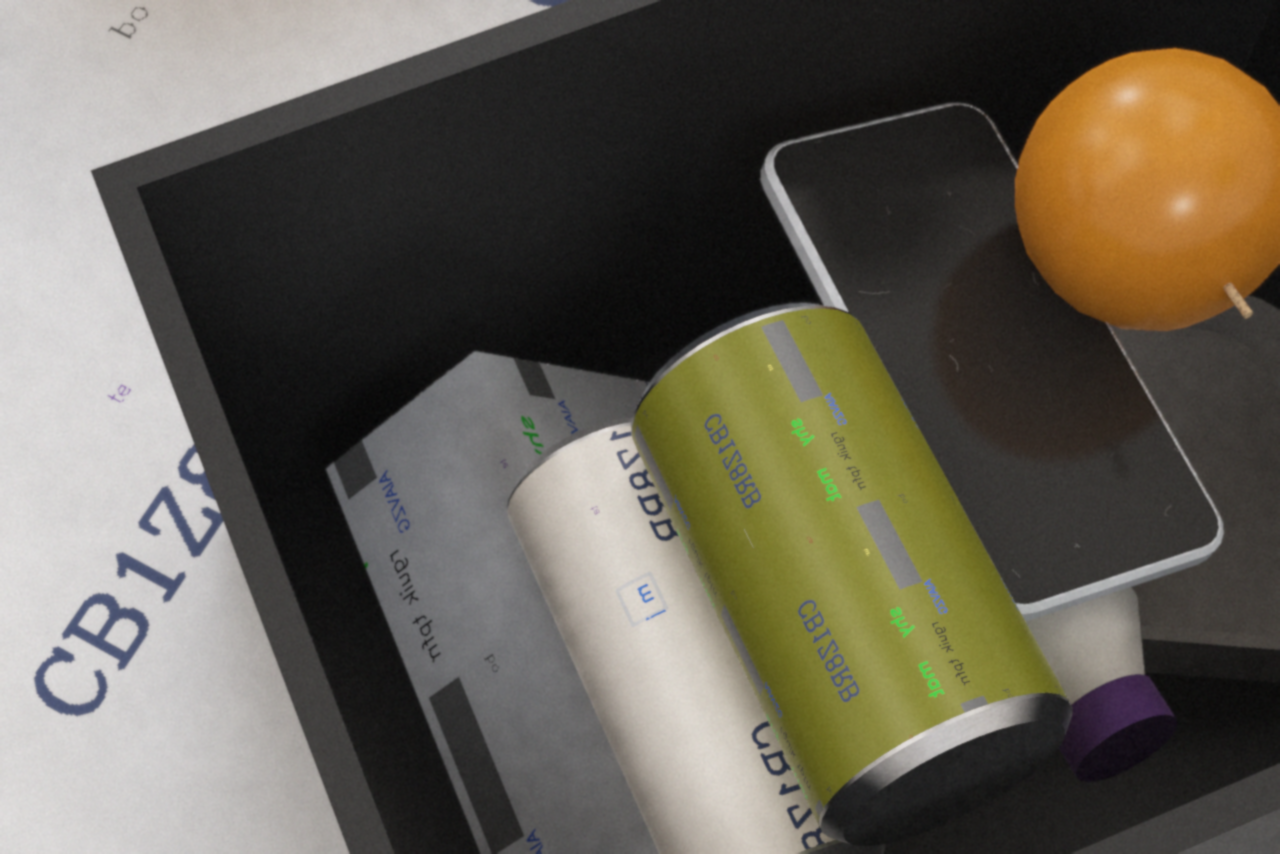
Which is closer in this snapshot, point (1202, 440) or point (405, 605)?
point (405, 605)

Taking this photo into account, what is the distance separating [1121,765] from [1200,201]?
0.150m

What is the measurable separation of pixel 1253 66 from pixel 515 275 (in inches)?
10.57

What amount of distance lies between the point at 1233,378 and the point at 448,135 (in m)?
0.291

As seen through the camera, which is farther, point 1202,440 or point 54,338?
point 54,338

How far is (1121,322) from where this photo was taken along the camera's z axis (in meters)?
0.620

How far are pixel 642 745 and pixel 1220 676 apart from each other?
20.1 centimetres

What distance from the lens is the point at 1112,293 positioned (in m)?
0.607

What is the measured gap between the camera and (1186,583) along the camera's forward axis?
0.708 meters

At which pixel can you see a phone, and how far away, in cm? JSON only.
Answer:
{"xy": [993, 356], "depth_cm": 63.3}

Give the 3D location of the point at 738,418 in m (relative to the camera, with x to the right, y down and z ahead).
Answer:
(0.024, -0.002, 0.566)

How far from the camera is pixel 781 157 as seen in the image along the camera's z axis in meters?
0.653

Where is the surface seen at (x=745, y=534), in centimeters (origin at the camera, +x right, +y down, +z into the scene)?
(2.5, 2.6, 55.8)

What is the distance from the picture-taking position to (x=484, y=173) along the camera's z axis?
2.137 feet

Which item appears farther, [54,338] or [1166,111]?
[54,338]

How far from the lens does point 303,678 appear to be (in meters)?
0.536

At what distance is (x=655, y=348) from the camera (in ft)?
2.638

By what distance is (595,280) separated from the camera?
0.739 m
